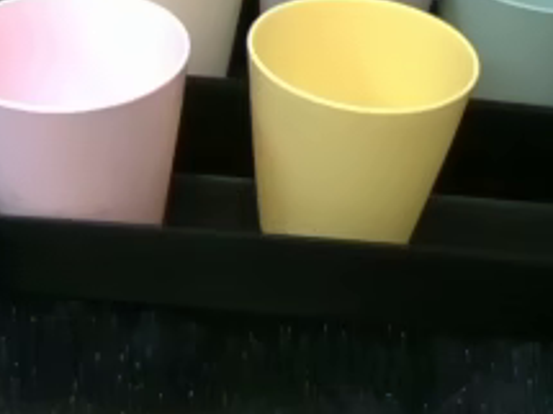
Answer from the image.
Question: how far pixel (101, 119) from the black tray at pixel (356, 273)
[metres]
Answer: 0.10 metres.

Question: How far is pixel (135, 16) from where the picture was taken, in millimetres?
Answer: 290 millimetres.

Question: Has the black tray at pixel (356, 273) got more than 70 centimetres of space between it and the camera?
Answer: No.

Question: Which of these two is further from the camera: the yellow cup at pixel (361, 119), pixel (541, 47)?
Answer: Pixel (541, 47).

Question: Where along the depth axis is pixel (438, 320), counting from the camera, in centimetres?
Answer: 30 centimetres.

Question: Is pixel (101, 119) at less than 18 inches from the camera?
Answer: Yes.

